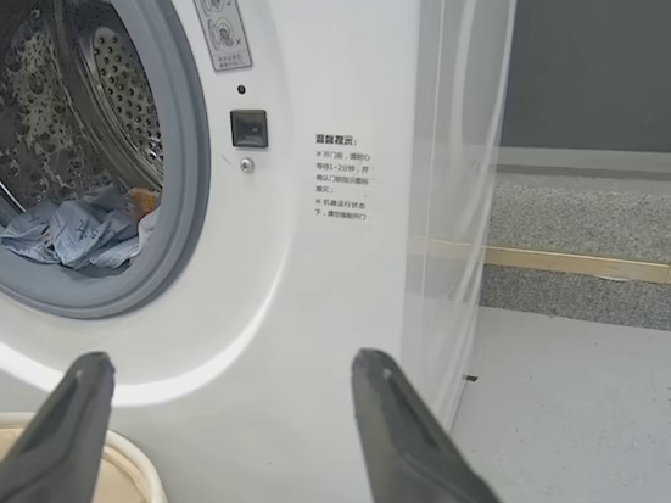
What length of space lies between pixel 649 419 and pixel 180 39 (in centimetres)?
80.0

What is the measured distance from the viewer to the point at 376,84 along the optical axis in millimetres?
323

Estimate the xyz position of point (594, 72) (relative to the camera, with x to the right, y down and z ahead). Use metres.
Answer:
(0.484, -0.335, 1.276)

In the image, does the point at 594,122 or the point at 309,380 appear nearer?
the point at 309,380

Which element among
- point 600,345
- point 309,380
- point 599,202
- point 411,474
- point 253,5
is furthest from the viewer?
point 599,202

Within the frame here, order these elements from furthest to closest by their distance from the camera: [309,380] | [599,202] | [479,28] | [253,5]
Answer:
1. [599,202]
2. [479,28]
3. [309,380]
4. [253,5]

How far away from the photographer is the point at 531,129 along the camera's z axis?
135.0cm

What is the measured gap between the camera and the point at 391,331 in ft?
1.249

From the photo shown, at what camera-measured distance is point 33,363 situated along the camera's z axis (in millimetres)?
556

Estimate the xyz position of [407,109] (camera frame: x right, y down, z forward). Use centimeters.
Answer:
(3.4, -7.1, 32.4)

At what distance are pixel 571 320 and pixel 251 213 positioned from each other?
0.819 m

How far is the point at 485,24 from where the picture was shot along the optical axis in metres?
0.526

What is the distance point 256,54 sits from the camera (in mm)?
356

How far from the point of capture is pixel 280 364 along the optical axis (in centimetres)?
42.2

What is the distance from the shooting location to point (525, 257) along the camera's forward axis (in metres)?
1.063

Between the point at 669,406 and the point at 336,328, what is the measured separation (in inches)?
27.33

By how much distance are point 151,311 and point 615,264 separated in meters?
0.800

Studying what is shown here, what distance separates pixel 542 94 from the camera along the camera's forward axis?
1319 mm

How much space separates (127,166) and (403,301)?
65.6 centimetres

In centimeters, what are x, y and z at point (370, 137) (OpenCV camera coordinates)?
(1.7, -6.0, 33.4)

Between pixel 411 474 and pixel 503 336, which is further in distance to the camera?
pixel 503 336
